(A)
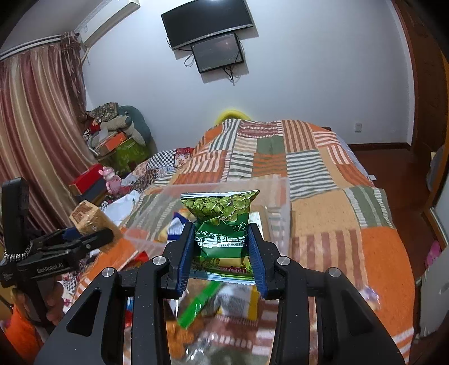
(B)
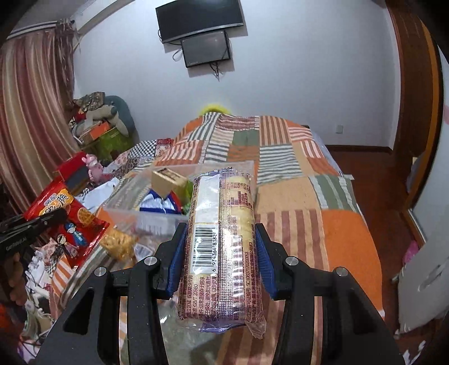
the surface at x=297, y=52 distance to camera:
41.3 inches
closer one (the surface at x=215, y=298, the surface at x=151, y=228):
The surface at x=215, y=298
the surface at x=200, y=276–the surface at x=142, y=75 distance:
74.1 inches
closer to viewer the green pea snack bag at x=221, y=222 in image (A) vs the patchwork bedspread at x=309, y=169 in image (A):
The green pea snack bag
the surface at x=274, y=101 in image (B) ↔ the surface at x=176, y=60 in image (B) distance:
38.5 inches
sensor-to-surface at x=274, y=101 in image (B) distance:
54.7 inches
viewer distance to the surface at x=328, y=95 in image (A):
45.9 inches
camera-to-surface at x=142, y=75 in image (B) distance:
53.2 inches
